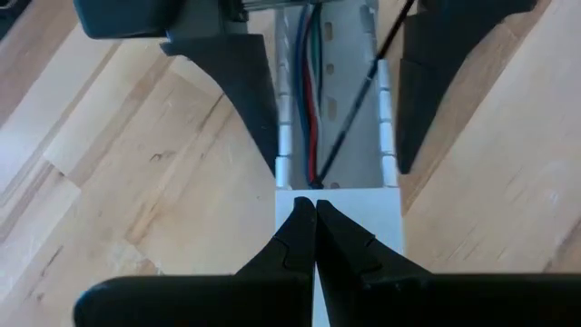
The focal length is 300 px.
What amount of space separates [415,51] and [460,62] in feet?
0.057

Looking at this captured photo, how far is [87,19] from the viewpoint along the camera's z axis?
0.103 metres

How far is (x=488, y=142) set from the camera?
0.159 meters

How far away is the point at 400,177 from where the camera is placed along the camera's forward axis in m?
0.164

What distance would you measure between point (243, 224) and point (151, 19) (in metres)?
0.115

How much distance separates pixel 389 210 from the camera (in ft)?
0.358

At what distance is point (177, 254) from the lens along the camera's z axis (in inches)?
7.08

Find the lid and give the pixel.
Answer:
(338, 204)

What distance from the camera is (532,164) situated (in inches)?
6.06

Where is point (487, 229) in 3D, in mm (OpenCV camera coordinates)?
(104, 34, 153)

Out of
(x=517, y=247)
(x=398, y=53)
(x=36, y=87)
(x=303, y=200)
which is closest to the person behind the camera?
(x=303, y=200)

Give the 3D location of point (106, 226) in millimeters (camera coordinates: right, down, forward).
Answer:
(-118, 40, 191)

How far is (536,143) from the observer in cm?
15.5

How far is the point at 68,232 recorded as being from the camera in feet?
0.640

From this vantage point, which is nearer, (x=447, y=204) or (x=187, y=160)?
(x=447, y=204)

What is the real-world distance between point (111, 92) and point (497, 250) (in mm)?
256

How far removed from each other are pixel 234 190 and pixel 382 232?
0.099 metres
